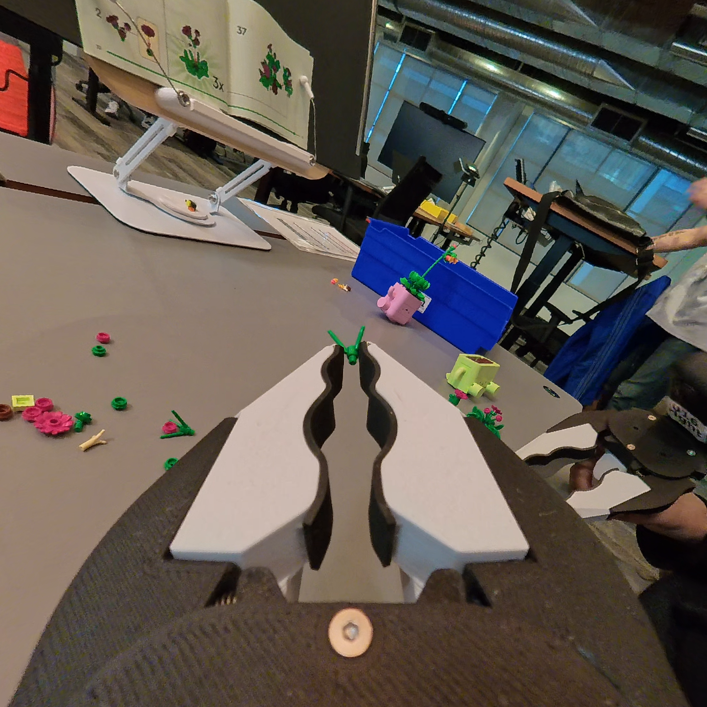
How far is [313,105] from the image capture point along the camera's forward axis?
0.509m

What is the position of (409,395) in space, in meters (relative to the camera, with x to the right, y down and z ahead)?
(0.016, 0.013, 0.103)

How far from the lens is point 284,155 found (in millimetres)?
485

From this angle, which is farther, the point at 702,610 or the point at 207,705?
the point at 702,610

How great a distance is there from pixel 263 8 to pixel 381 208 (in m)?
2.028

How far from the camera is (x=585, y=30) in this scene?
13.209ft

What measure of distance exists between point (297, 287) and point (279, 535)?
0.470 meters

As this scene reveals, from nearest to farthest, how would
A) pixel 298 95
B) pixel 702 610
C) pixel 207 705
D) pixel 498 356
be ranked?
pixel 207 705
pixel 702 610
pixel 298 95
pixel 498 356

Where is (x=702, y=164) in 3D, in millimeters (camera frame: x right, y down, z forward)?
(4547, -2410, 4964)

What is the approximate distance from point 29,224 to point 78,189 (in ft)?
0.452

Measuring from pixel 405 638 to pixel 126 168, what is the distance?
1.854 feet

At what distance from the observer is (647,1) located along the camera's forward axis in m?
3.852

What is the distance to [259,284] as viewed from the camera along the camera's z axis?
0.459m

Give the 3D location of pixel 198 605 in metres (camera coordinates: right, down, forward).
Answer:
(-0.024, 0.039, 0.053)

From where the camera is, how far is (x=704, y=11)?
10.715 feet

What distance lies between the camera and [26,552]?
0.446 ft

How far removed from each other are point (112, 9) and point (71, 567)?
0.410 metres

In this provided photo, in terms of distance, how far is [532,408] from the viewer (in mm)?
554

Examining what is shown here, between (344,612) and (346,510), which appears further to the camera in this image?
(346,510)

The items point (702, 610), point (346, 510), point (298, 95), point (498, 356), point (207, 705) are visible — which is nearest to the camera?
point (207, 705)

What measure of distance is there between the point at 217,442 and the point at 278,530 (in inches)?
1.19

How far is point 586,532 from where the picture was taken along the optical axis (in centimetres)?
6.5

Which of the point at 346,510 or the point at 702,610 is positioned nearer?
the point at 346,510
